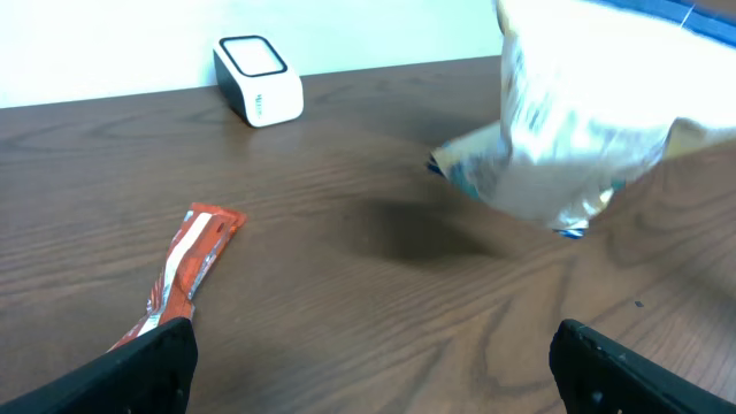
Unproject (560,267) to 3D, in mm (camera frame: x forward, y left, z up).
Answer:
(390, -199, -63)

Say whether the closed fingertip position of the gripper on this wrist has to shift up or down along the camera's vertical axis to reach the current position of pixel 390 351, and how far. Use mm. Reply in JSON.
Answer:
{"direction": "down", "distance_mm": 78}

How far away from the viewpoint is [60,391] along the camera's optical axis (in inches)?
2.44

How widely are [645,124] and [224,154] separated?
1.376 feet

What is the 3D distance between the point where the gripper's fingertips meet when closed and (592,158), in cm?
14.8

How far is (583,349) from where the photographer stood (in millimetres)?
81

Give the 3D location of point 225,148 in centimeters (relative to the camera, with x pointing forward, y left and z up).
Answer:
(46.7, 18.2, 7.4)

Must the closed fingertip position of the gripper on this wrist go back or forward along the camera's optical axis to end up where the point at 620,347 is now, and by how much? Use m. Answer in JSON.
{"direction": "back", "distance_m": 0.020}

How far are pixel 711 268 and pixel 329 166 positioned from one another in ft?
1.52

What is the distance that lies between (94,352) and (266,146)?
0.29 m

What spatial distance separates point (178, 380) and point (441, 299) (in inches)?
10.57

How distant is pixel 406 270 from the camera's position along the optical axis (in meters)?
0.35

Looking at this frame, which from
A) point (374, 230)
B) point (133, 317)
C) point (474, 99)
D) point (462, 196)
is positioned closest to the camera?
point (133, 317)

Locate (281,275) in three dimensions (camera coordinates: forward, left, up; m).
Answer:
(0.330, 0.079, -0.060)

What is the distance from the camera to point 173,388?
9.1cm

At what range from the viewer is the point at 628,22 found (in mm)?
189

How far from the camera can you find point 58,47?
465 millimetres

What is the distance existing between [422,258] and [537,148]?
20.7 centimetres

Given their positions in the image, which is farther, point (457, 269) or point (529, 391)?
point (457, 269)

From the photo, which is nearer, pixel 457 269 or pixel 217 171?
pixel 457 269

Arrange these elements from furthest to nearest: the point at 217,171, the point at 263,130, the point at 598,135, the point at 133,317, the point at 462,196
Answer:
the point at 263,130 > the point at 462,196 > the point at 217,171 > the point at 133,317 > the point at 598,135

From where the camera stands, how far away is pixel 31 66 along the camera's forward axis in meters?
0.46

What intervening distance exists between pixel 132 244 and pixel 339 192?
21.0 centimetres

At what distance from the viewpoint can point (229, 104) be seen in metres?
0.56

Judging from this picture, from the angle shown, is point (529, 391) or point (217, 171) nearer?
point (529, 391)

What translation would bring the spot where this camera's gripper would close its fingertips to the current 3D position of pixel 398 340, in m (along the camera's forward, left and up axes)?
(0.201, -0.023, -0.072)

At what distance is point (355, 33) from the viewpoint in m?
0.69
